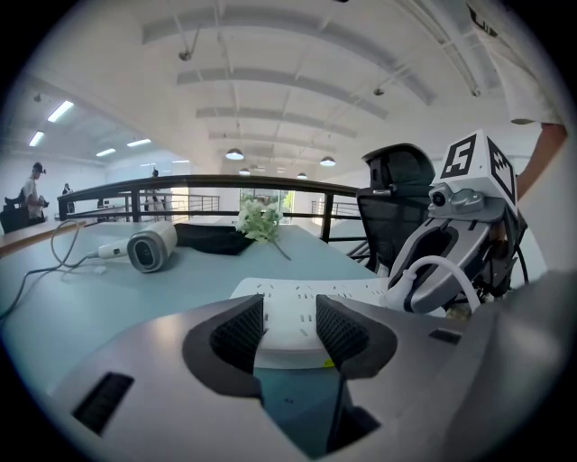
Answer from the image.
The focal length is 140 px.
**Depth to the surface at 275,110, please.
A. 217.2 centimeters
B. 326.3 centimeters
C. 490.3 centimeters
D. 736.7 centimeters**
B. 326.3 centimeters

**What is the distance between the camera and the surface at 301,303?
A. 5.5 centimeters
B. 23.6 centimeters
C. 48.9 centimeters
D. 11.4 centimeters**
D. 11.4 centimeters

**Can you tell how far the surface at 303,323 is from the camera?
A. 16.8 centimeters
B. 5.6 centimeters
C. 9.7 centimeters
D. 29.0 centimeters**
C. 9.7 centimeters

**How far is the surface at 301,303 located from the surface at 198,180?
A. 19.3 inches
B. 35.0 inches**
B. 35.0 inches

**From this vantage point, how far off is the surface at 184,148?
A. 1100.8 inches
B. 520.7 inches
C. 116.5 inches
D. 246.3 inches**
C. 116.5 inches

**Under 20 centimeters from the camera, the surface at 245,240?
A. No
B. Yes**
A. No

